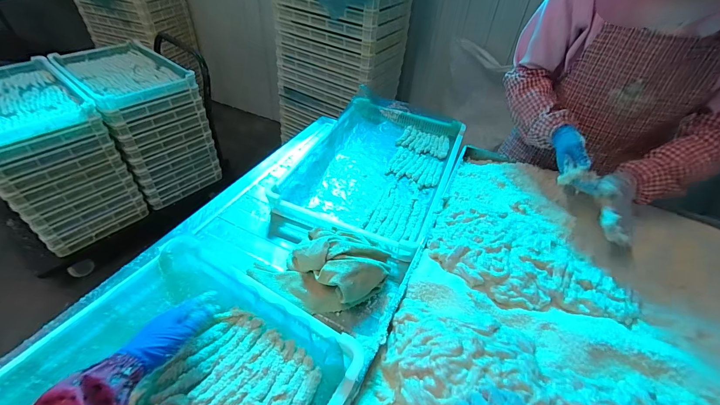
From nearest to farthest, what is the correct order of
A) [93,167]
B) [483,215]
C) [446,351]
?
[446,351], [483,215], [93,167]

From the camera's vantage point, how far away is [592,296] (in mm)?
550

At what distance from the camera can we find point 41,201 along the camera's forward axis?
127.1 cm

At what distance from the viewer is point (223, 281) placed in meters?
0.555

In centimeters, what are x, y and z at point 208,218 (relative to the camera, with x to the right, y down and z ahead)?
(-36.3, 3.8, 78.3)

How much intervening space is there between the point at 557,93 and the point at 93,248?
1.961 meters

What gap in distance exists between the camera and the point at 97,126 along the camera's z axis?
1284 millimetres

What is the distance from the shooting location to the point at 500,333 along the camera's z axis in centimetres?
49.6

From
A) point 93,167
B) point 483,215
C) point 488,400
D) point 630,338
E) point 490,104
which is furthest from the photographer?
point 490,104

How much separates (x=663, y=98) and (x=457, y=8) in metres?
1.280

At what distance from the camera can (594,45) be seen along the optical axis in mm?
741

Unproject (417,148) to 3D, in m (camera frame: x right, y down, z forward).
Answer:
(0.183, -0.173, 1.042)

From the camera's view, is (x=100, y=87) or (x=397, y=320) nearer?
(x=397, y=320)

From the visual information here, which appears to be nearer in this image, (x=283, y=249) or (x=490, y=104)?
(x=283, y=249)

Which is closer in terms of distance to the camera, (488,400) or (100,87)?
(488,400)

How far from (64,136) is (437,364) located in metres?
1.497

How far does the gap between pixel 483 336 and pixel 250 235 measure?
52.7 cm

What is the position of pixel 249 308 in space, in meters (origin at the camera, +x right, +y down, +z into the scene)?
(-0.180, 0.174, 0.533)

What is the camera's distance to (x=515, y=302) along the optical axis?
0.553 metres

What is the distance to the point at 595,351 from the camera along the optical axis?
488 millimetres

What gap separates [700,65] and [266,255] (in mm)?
978

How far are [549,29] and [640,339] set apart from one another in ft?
2.249

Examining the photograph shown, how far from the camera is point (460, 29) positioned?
175.0 centimetres
